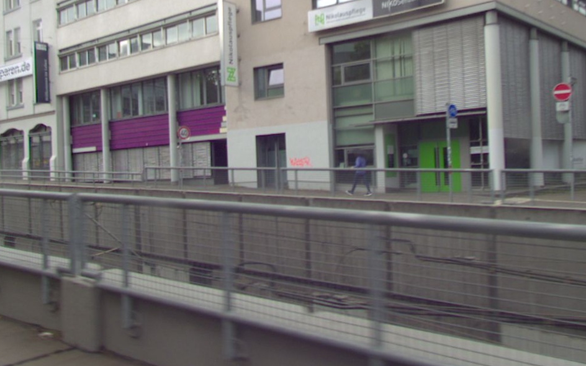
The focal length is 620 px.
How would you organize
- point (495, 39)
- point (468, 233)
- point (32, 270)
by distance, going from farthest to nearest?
point (495, 39) → point (32, 270) → point (468, 233)

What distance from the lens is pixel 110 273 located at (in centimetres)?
1798

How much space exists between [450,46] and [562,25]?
760 centimetres

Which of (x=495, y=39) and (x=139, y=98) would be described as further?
(x=139, y=98)

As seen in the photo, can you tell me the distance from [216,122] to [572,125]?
17.3 meters

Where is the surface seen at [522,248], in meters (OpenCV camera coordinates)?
(3.78, 1.05, 10.51)

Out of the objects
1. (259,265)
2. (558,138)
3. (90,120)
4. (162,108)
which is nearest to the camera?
(259,265)

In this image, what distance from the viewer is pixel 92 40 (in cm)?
3771

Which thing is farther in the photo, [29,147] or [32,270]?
[29,147]

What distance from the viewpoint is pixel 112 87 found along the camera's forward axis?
3662cm

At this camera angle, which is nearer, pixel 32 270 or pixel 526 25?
pixel 32 270

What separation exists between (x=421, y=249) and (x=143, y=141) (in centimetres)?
2720

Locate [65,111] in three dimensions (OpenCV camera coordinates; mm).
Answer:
(-15253, -4623, 40588)

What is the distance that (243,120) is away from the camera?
30211mm

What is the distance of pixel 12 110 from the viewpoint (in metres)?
44.5

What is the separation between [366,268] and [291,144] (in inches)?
653

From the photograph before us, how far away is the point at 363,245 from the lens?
12.4 m

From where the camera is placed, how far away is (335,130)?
2751cm

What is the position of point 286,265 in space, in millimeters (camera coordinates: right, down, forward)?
(-163, 1770, 13725)

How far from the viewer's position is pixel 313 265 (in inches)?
520

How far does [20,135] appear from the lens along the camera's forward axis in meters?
44.4

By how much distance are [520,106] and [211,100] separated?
20443 mm

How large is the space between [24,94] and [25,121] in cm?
183
